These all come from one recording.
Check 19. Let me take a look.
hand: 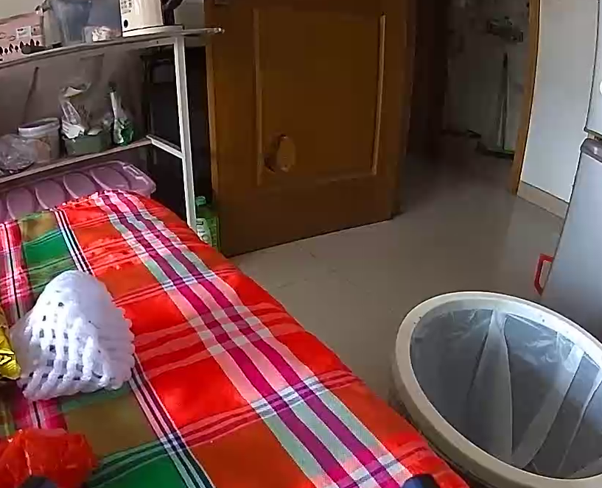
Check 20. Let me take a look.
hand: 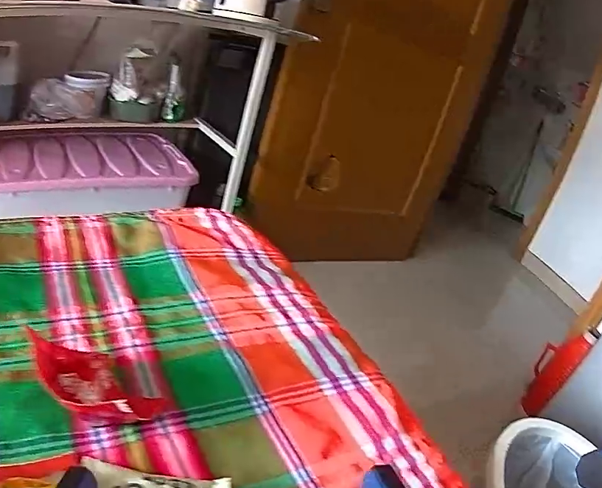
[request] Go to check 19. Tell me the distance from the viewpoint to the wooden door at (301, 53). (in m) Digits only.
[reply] 1.32
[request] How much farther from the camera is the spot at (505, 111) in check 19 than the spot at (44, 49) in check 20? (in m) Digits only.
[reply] 2.40
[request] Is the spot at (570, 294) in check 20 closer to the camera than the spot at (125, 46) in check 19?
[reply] no
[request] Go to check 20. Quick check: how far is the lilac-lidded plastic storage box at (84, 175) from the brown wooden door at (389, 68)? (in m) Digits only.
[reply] 0.91
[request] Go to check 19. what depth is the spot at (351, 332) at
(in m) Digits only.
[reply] 1.15
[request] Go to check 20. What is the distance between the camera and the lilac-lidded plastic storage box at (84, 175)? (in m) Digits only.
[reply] 0.93
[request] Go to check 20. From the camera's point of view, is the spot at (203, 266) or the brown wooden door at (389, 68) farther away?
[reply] brown wooden door at (389, 68)
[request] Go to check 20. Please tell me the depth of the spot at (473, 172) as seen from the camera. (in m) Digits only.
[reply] 3.17
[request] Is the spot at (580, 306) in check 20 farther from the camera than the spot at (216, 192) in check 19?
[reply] yes
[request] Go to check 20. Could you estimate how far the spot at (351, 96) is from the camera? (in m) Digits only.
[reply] 1.29
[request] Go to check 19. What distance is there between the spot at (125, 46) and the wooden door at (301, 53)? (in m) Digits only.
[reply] 0.53
